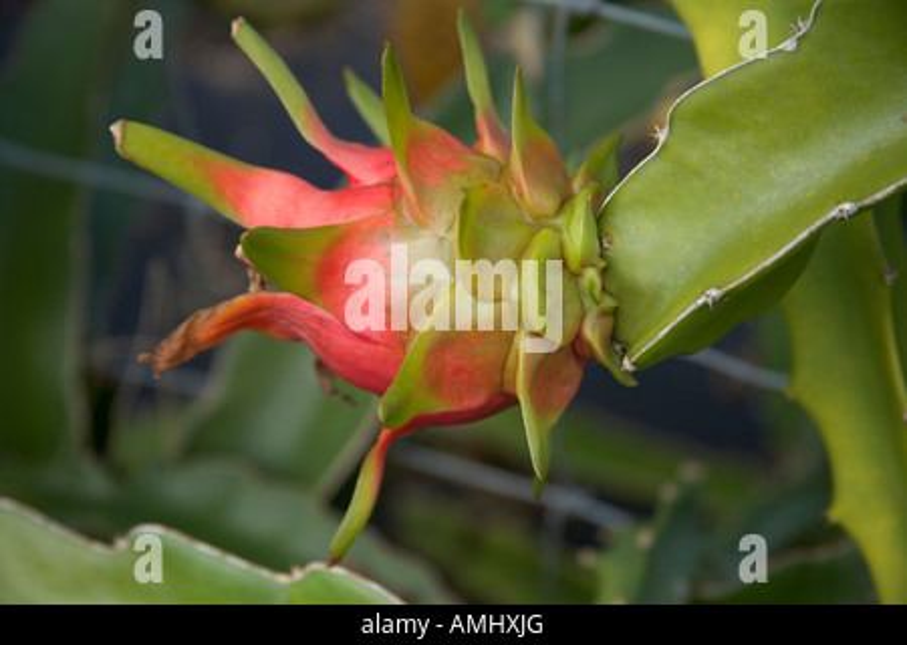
Prompt: What's the 3D distance the unripe dragon fruit at (412, 261) to the spot at (379, 212)? (Unit: cm) Answer in JSON.
Response: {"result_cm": 1.6}

Prompt: Distance from the spot at (688, 232) to the spot at (519, 263)? (Unit: cm) Answer in JSON.
Response: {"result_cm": 4.5}

Prompt: Would you say the unripe dragon fruit at (412, 261) sits under 60 cm away from the camera? Answer in JSON.
Response: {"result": true}

Prompt: Let me know the depth of the spot at (432, 228). (Unit: cm) Answer in JSON.
Response: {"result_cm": 39.3}

Prompt: Estimate depth: the spot at (519, 263). (Unit: cm) Answer in JSON.
Response: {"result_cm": 39.0}

Prompt: Say whether the spot at (688, 232) is located less than 20 cm from the camera that shot this. Answer in JSON.
Response: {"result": false}

Prompt: Report the depth value at the spot at (379, 212). (Unit: cm) Answer in JSON.
Response: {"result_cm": 39.6}

